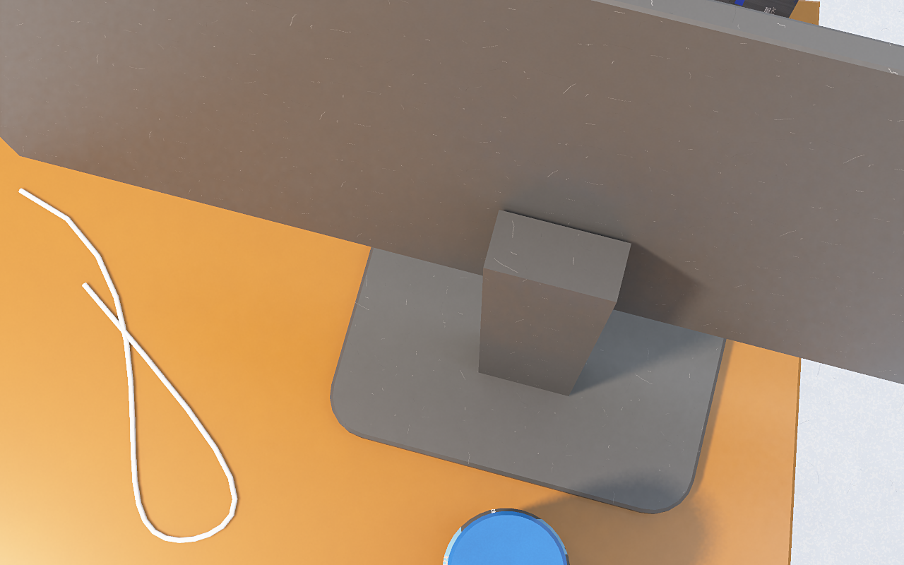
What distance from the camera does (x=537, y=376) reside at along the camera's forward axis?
2.539 ft

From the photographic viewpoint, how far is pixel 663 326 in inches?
32.37

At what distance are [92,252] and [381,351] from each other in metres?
0.19

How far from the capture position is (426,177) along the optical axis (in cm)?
54.8

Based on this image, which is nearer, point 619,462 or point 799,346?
point 799,346

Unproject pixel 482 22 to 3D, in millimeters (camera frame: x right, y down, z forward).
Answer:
(9, -73, 385)

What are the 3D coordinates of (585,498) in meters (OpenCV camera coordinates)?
(0.078, 0.127, 0.810)

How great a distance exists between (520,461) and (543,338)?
0.16 meters

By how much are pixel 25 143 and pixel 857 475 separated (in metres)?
1.29

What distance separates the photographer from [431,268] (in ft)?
2.73

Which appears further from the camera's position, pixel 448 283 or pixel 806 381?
pixel 806 381

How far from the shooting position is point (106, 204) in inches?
33.59

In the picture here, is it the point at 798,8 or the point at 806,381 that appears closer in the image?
the point at 798,8

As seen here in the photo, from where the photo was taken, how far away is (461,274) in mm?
831

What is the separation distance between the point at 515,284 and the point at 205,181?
173 mm

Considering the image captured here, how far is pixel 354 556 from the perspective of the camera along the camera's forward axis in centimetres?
80.5

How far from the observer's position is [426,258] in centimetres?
68.6

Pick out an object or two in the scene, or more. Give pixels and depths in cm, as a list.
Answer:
- monitor [539, 147]: 47.6 cm
